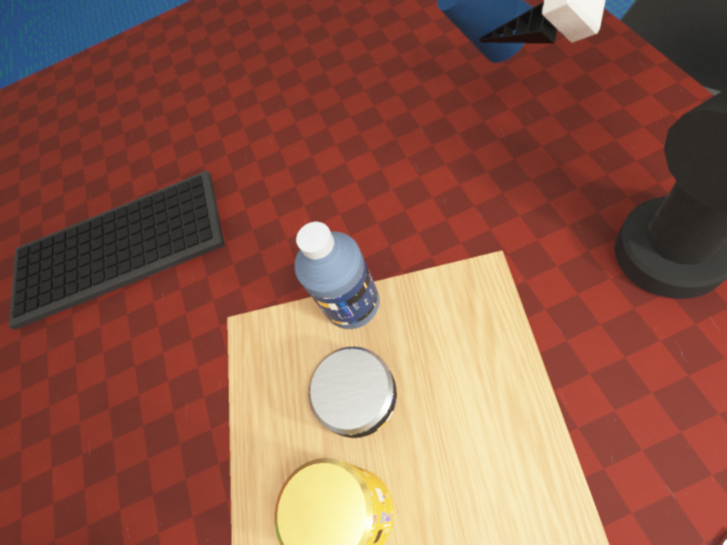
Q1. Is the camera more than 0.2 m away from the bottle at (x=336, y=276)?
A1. Yes.

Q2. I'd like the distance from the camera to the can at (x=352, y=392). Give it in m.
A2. 0.440 m.

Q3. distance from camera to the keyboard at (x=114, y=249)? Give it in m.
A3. 0.614 m.

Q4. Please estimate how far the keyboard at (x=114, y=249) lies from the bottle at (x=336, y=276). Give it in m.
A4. 0.369 m.

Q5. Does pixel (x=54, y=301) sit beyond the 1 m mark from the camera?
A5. No.

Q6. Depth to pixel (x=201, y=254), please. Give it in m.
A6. 0.596 m.

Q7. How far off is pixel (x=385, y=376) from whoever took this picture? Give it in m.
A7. 0.440 m.

